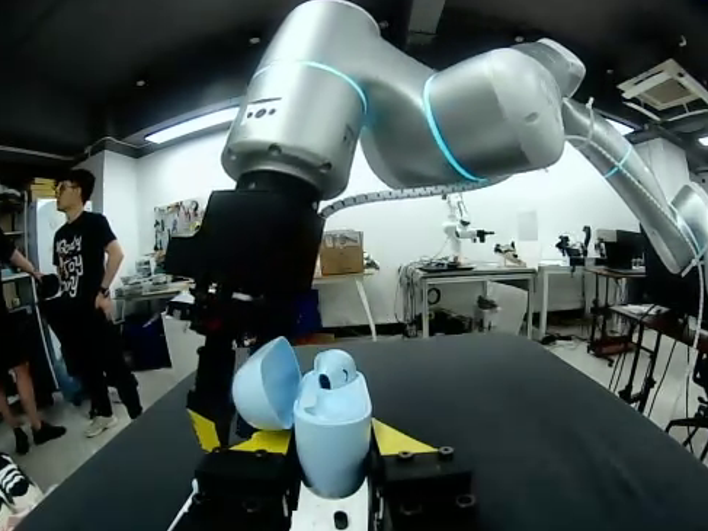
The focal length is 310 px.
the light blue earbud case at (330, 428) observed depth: 7.7 cm
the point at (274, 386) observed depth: 8.8 cm
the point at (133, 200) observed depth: 308.3 cm
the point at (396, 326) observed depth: 309.0 cm
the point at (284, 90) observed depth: 17.8 cm
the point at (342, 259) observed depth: 243.9 cm
